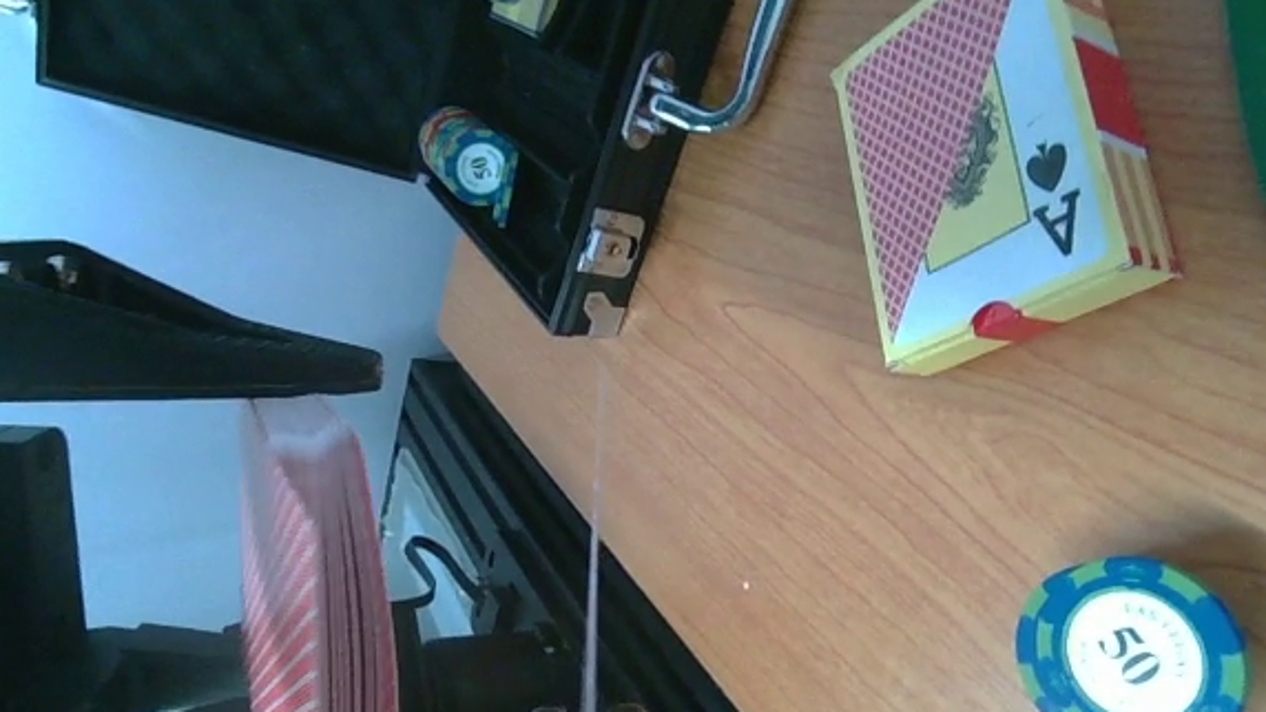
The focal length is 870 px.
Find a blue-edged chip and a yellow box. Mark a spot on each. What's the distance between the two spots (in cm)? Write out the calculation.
Blue-edged chip: at (1132, 664), depth ~ 17.3 cm
Yellow box: at (999, 160), depth ~ 20.3 cm
Gap across the image ~ 11.2 cm
Depth gap = 20.3 - 17.3 = 3.0 cm
Straight-line distance = sqrt(gap across the image**2 + depth gap**2) = sqrt(11.2**2 + 3.0**2) = 11.6 cm
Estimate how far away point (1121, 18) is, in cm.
19.9
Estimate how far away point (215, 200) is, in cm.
53.0
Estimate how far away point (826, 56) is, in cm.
28.2
